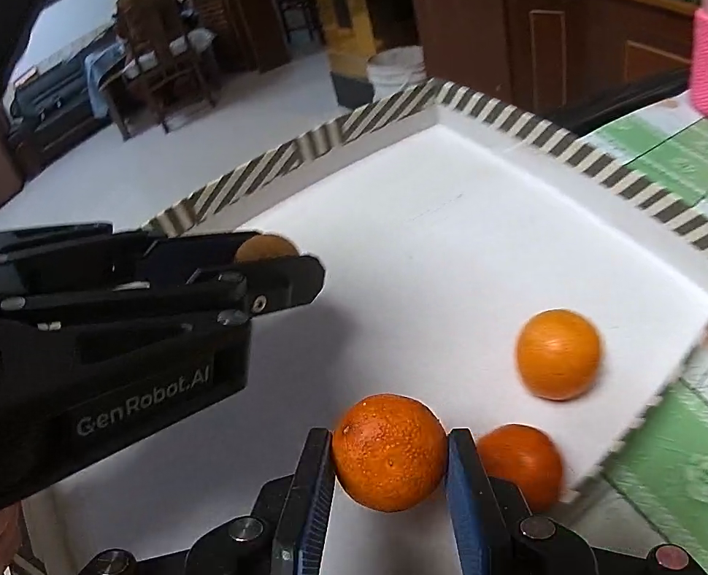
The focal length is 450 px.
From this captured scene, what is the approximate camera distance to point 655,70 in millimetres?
941

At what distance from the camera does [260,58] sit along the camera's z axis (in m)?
3.207

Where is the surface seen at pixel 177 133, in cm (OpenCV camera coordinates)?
(-118.0, -104.3, 273.9)

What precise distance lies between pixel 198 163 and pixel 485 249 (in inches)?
91.51

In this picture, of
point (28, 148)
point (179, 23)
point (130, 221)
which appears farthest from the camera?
point (28, 148)

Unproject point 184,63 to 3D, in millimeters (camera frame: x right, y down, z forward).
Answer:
(-1183, -1573, 2697)

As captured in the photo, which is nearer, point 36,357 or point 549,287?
point 36,357

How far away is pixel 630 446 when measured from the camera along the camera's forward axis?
14.0 centimetres

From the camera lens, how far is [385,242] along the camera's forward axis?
0.232 m

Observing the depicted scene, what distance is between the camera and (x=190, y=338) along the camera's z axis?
9.2 cm

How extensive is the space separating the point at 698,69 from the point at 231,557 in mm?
467

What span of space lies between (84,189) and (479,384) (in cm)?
315.8

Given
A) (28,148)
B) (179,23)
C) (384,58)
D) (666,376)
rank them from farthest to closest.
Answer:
(28,148) > (179,23) > (384,58) > (666,376)

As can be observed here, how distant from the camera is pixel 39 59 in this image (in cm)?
337.6

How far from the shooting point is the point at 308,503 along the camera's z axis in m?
0.084

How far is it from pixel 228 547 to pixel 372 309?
0.471 feet

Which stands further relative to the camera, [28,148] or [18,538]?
[28,148]

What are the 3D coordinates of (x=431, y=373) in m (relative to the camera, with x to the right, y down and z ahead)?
(0.031, 0.034, 0.177)

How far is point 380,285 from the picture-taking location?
21.4cm

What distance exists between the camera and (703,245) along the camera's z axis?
16.7 centimetres

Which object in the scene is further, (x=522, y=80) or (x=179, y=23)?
(x=179, y=23)

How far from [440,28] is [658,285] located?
4.823ft

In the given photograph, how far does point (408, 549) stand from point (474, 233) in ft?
0.511
